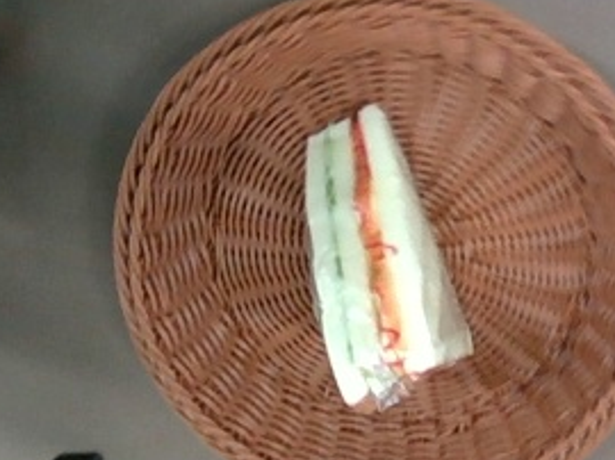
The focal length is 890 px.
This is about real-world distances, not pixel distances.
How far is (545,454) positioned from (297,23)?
264mm

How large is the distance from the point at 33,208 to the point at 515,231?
28.7 cm

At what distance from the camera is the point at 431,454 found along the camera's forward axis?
0.520 m

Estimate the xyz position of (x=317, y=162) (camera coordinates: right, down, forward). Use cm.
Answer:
(0.7, -3.5, 46.5)

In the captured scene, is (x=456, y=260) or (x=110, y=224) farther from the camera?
(x=110, y=224)

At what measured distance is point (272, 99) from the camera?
494mm

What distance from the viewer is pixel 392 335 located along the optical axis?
410 mm

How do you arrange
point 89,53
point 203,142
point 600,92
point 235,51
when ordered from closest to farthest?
point 600,92 → point 235,51 → point 203,142 → point 89,53

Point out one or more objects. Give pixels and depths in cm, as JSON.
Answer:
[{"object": "sandwich", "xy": [381, 258], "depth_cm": 42.6}]

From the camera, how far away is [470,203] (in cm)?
48.8

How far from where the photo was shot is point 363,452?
530 millimetres

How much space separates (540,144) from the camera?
470 millimetres

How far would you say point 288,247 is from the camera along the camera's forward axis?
1.710 ft

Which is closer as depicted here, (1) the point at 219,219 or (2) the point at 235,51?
(2) the point at 235,51

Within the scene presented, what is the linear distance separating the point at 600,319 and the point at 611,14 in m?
0.167

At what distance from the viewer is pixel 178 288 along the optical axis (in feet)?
1.703

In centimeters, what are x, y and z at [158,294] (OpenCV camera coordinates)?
(-7.8, 3.5, 51.0)

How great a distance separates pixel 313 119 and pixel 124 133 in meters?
0.116
